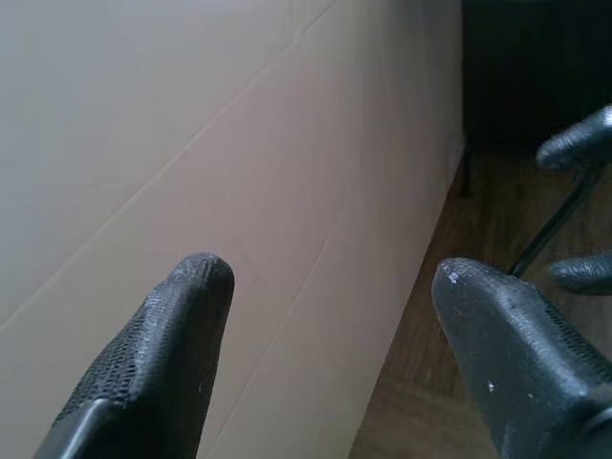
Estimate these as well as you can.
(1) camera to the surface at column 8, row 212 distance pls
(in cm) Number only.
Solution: 20.6
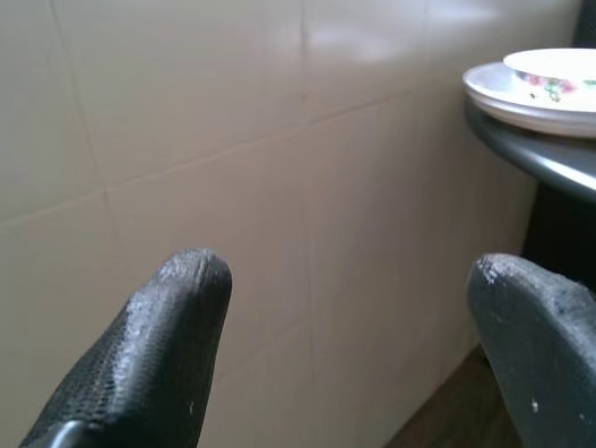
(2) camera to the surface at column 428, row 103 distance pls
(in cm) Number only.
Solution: 56.0
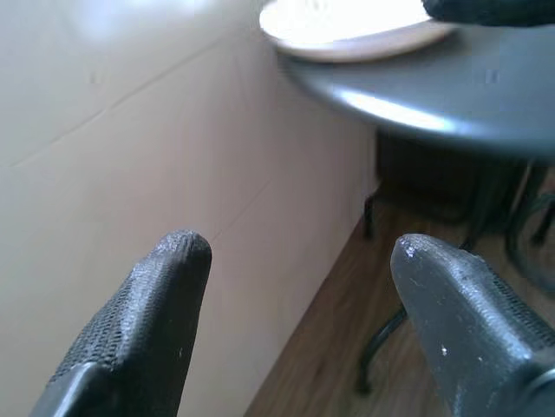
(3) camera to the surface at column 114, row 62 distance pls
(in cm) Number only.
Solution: 31.6
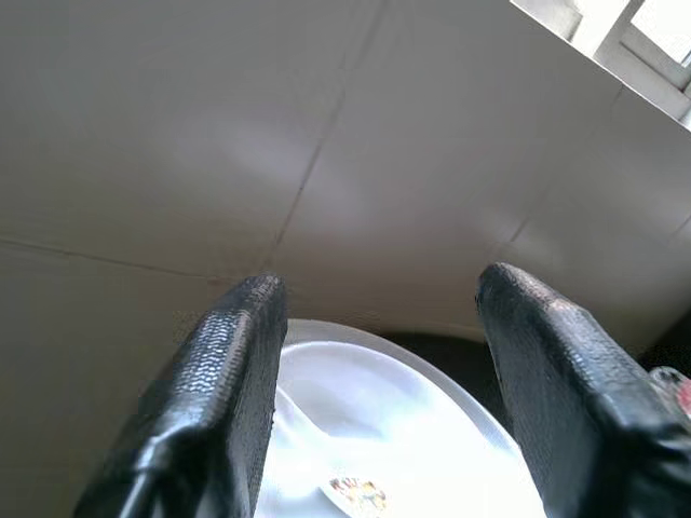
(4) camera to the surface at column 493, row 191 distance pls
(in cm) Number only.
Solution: 35.7
